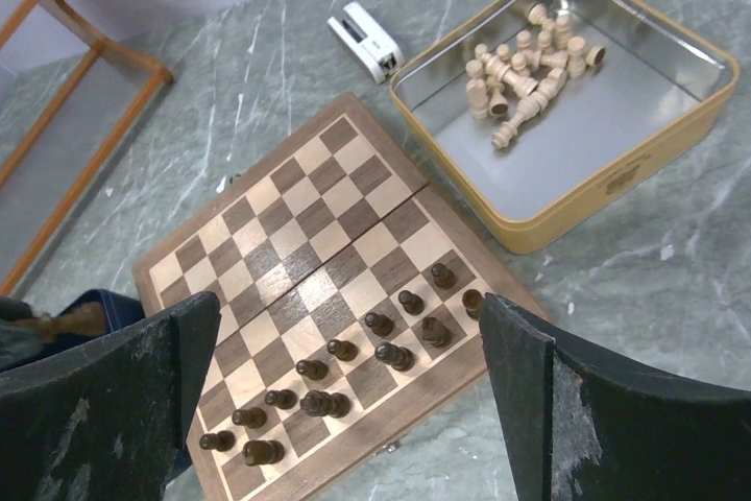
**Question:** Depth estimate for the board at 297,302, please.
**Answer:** 377 mm

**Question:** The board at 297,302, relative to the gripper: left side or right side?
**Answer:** left

